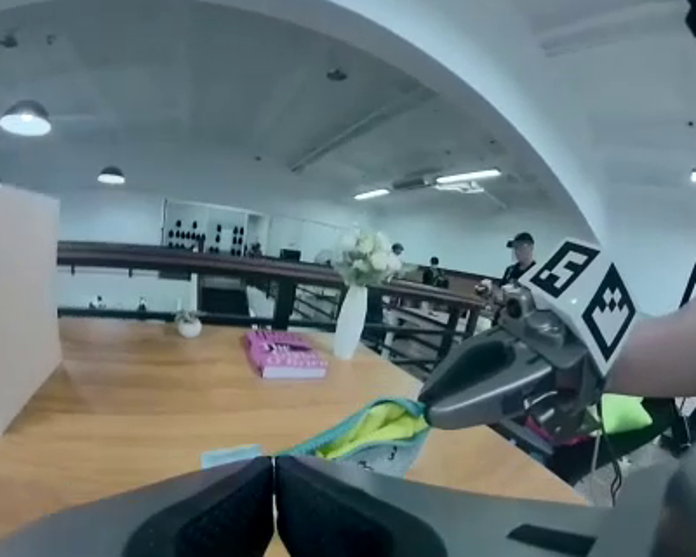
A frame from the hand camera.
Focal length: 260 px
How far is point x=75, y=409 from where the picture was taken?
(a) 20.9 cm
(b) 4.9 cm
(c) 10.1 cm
(a)
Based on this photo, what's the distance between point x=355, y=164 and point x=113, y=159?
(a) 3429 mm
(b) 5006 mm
(b)
